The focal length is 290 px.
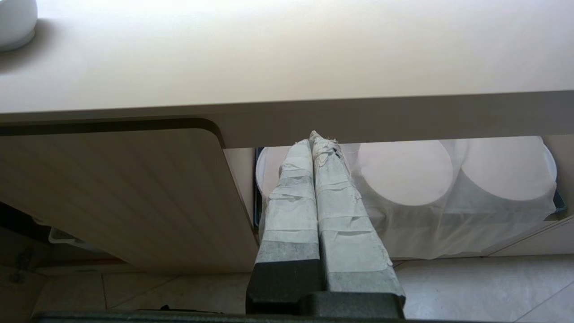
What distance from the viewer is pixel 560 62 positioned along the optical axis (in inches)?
12.97

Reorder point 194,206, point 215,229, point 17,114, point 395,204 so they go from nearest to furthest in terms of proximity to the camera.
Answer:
point 17,114, point 194,206, point 215,229, point 395,204

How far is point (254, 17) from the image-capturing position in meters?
0.367

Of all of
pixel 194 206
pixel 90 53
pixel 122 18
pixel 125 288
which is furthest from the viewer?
pixel 125 288

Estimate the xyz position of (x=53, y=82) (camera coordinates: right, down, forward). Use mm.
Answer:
(-256, -88, 312)

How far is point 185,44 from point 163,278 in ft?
3.095

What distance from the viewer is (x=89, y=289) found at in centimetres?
101.8

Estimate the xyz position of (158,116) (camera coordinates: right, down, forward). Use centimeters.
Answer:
(-14.5, -5.2, 32.2)

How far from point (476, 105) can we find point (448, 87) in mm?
48

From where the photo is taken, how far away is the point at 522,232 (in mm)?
788

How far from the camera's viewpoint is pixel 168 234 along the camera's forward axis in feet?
2.044

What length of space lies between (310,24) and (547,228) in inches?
33.58

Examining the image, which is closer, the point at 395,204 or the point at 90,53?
the point at 90,53

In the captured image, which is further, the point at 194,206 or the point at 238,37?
the point at 194,206

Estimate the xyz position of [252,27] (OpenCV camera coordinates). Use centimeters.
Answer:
(-4.4, -16.8, 35.6)

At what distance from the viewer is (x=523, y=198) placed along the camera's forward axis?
680 millimetres

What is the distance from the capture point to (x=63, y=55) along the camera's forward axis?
0.332m

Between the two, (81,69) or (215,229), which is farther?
(215,229)

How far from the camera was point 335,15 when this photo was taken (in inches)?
14.51

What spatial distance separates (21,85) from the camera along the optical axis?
12.17 inches

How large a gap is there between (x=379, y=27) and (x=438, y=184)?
0.472 m

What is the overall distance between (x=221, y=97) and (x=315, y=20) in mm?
163

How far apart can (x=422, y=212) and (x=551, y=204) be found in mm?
323
